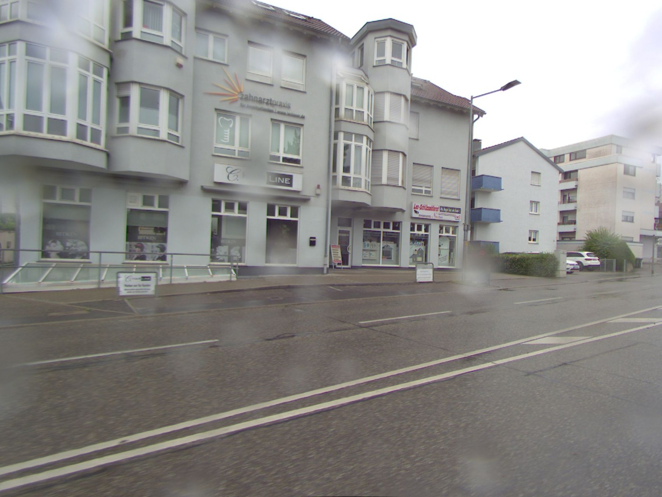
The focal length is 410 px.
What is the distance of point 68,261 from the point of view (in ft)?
45.4

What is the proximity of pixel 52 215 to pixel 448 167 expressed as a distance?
19.6m

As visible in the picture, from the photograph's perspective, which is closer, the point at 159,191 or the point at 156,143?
the point at 156,143

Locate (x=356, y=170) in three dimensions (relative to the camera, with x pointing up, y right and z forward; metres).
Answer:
(3.54, 1.22, 19.10)

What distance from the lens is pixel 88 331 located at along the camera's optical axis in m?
14.1

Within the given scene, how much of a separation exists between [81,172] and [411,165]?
1575 centimetres

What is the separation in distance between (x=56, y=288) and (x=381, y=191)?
1375 cm

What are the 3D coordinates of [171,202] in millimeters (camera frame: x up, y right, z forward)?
(1594, -5759, 15144)

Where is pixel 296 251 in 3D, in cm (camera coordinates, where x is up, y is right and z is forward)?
(-13, -141, 1707)

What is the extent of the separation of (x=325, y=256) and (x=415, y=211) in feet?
25.3

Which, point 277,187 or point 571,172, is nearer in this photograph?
point 277,187

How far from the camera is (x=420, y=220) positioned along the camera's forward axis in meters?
23.3

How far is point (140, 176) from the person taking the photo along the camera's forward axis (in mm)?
14510

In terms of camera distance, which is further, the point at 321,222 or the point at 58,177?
the point at 321,222

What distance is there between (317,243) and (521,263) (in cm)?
1479

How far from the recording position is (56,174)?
13.8 metres

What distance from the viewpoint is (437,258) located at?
79.8 feet

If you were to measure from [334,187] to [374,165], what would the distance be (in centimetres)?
313

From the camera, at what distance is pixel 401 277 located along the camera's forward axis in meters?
16.4

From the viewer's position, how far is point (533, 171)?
37.3 meters

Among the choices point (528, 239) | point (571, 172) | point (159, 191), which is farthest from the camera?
point (571, 172)

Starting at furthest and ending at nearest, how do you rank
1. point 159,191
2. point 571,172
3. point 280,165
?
point 571,172, point 280,165, point 159,191

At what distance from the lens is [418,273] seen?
55.8ft
